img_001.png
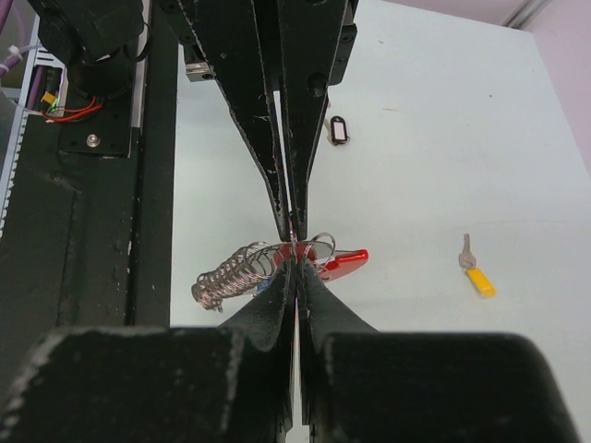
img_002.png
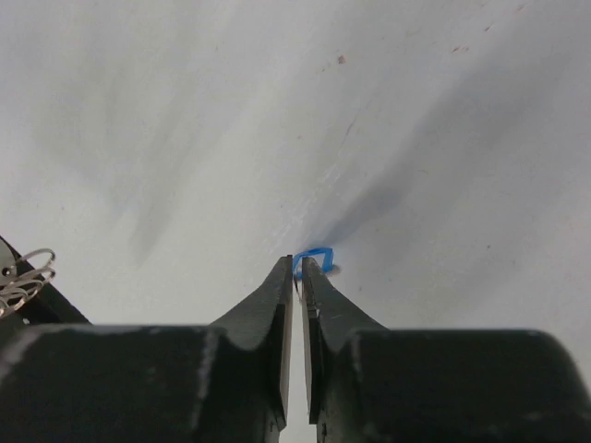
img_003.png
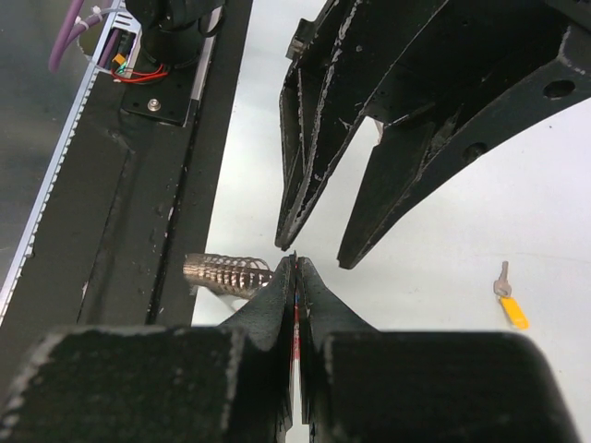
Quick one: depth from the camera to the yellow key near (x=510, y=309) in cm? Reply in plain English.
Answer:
Its depth is about 45.7 centimeters.
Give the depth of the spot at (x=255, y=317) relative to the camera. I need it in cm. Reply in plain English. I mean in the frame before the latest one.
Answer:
I'd say 8.5 centimeters.
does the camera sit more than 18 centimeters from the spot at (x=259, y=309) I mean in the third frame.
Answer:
No.
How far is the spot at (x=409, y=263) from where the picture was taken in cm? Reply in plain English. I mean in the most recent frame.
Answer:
Estimated at 44.9 centimeters.
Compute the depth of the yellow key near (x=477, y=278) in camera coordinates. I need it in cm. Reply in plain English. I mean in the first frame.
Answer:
The yellow key near (x=477, y=278) sits about 48.1 centimeters away.
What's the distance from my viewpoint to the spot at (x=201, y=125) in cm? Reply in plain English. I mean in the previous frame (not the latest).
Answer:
Close to 22.3 centimeters.
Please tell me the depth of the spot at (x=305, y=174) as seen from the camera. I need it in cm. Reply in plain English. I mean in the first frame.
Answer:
That's 15.8 centimeters.
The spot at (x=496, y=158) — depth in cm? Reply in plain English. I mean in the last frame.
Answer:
55.0 centimeters.
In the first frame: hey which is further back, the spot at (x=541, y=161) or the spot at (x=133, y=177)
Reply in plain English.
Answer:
The spot at (x=541, y=161) is more distant.
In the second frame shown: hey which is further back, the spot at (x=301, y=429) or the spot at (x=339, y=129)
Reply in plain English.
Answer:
the spot at (x=301, y=429)
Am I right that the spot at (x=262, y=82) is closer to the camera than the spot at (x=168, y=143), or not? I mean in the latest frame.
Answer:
No.
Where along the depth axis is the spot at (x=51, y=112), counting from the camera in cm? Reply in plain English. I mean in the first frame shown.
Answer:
The camera is 40.6 centimeters from the spot at (x=51, y=112).
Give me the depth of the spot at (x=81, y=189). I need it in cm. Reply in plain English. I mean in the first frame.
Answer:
Estimated at 38.8 centimeters.
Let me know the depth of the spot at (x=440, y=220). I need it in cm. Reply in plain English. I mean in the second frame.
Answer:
19.7 centimeters, roughly.
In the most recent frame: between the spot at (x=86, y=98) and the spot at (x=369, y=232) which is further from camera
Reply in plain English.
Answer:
Farther: the spot at (x=86, y=98)
